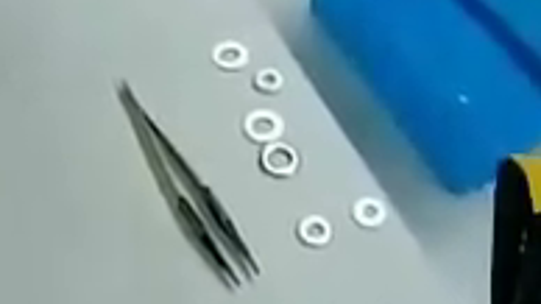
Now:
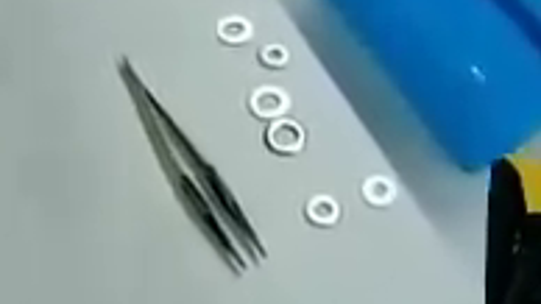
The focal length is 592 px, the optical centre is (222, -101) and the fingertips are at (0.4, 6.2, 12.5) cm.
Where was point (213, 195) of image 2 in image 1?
[209, 215]
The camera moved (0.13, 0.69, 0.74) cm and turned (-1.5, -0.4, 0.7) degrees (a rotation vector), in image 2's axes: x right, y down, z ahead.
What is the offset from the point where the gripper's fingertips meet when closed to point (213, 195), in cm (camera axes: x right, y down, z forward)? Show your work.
Match in image 1: (209, 215)
Lens distortion: too large to triangulate
Depth by eye ~ 22.8 cm
Right of the camera ~ -0.4 cm
Down from the camera ~ 12.5 cm
From the fingertips = (right, down, depth) - fingertips = (-0.4, 12.5, 22.8) - (0.4, 6.2, 12.5) = (-0.8, 6.3, 10.3) cm
Between the fingers? no
